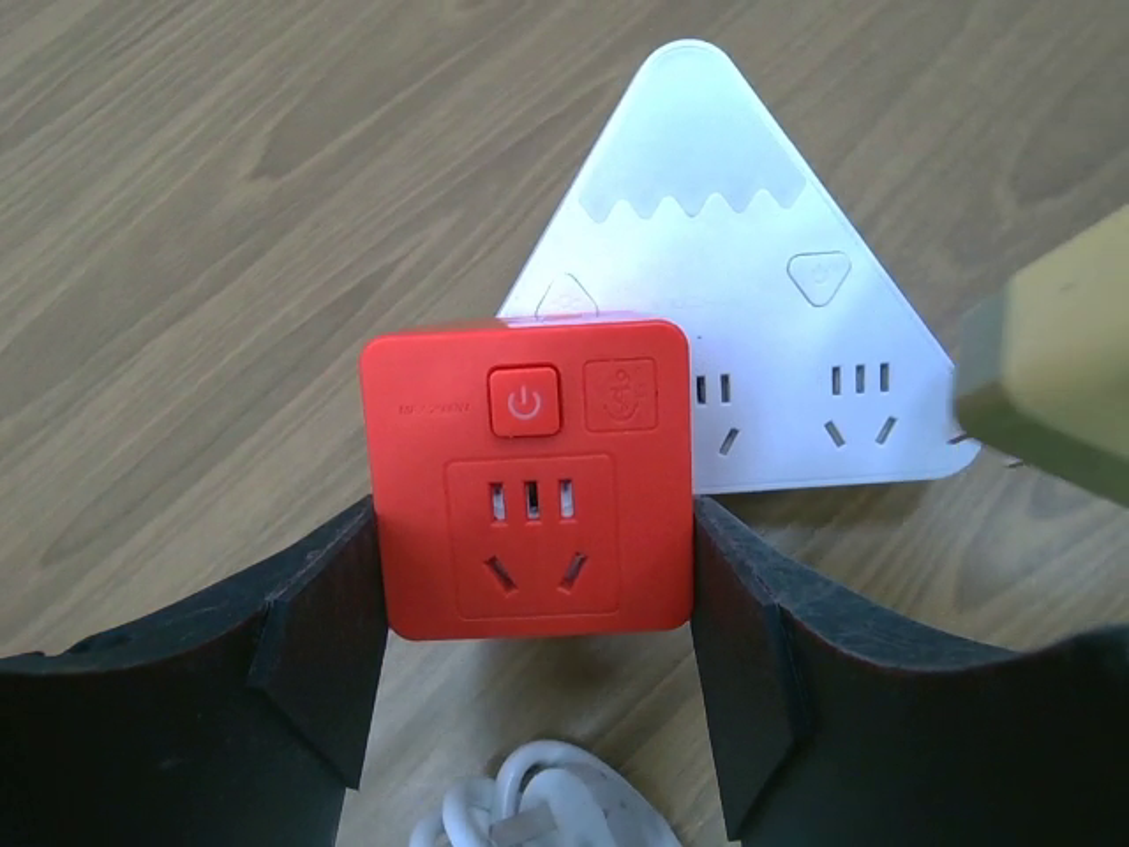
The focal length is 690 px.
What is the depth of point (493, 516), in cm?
12.9
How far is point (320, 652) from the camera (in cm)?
10.1
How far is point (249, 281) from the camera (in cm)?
25.2
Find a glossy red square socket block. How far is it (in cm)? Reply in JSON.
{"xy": [531, 440], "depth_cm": 12.7}
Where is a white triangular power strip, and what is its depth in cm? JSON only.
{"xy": [695, 221], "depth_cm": 17.3}
